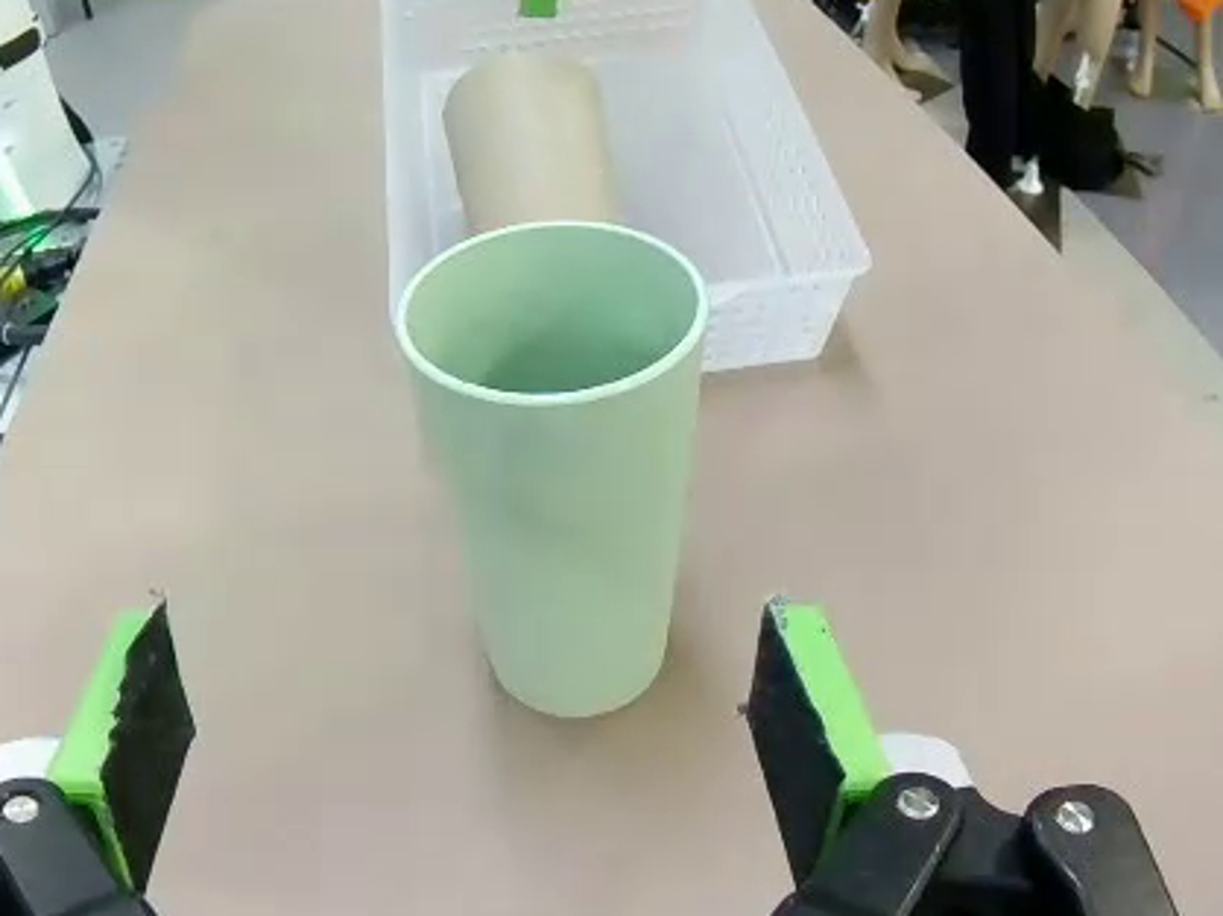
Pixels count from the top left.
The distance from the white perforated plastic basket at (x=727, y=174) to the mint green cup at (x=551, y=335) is 13.0 in.
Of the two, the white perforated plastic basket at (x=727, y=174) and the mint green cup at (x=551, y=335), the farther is the white perforated plastic basket.
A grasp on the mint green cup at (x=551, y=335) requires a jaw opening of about 2.9 in.
